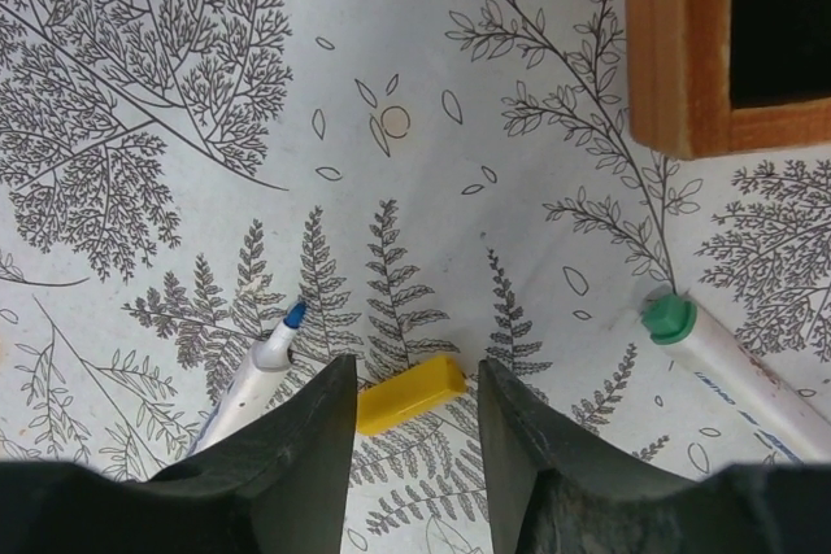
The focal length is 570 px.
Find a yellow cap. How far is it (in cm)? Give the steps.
Location: (427, 385)
Opposite edges: (397, 376), (416, 415)
Span in pixels = √((416 − 397)² + (415 − 376)²) = 43 px
Real span ≈ 1.2 cm
Distance from the camera = focal length × real span ÷ span in pixels = 570 × 1.2 ÷ 43 = 15.9 cm
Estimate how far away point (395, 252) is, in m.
0.146
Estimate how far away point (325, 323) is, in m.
0.157
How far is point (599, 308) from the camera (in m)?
0.141
